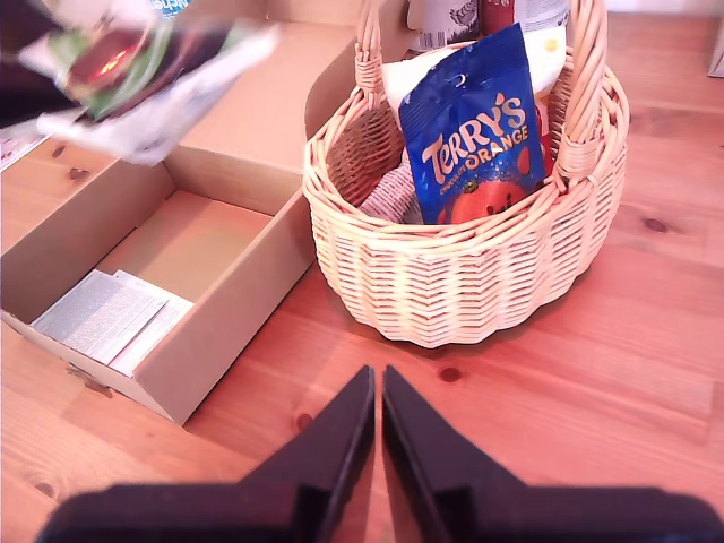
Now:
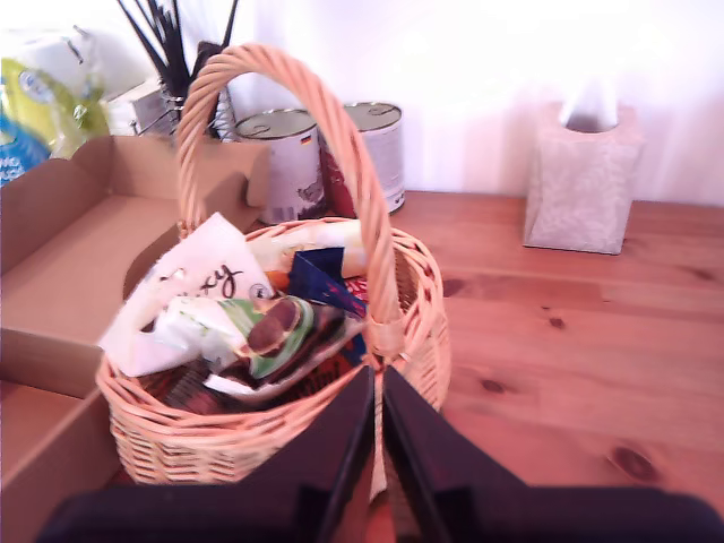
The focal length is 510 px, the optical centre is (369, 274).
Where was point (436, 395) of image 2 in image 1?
[606, 223]
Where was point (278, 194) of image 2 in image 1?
[431, 15]
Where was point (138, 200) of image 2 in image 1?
[296, 26]
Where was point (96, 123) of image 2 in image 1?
out of view
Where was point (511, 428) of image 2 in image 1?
[672, 265]
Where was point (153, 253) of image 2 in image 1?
[329, 79]
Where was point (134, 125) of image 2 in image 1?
out of view
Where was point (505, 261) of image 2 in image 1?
[682, 94]
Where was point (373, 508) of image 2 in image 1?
[528, 321]
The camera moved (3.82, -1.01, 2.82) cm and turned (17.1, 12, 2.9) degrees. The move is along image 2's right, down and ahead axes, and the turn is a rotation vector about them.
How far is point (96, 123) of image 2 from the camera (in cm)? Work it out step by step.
In image 1: out of view, so can't triangulate
Depth ≈ 65.2 cm
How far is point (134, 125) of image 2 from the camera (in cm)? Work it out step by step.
In image 1: out of view, so can't triangulate
Depth ≈ 65.0 cm
